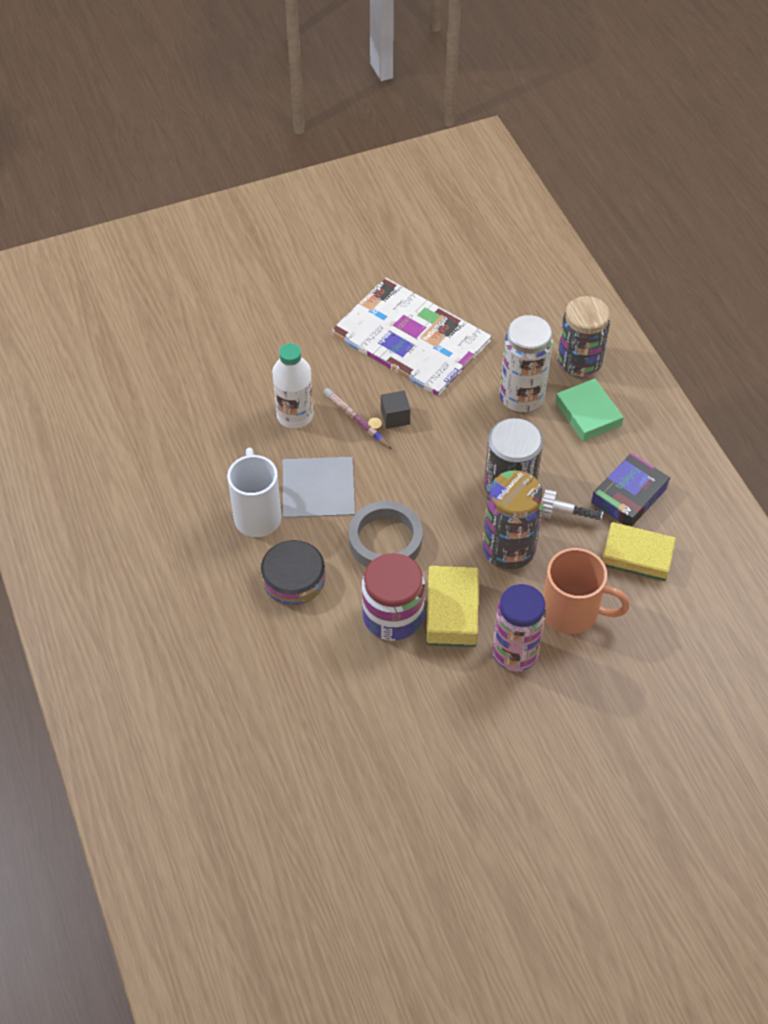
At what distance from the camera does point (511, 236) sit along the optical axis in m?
2.300

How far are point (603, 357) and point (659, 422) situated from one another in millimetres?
130

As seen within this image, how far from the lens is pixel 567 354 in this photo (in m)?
2.102

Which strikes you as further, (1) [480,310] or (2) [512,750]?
(1) [480,310]

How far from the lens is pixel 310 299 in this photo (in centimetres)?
222.2

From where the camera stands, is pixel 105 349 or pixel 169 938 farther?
pixel 105 349

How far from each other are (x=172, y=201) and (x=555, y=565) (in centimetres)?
195.9

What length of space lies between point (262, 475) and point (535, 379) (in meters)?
0.410

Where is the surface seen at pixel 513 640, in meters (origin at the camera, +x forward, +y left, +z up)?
(1.785, -0.160, -0.159)

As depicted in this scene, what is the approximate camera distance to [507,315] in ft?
7.230

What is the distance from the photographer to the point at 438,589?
188.0cm

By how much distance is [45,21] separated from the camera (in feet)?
12.723

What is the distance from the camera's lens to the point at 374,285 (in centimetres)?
223.9

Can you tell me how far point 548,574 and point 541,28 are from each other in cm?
246.2

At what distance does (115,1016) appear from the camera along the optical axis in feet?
7.836

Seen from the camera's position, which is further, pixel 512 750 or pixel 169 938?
pixel 512 750

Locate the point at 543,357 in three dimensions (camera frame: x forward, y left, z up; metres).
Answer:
(1.999, -0.221, 0.214)
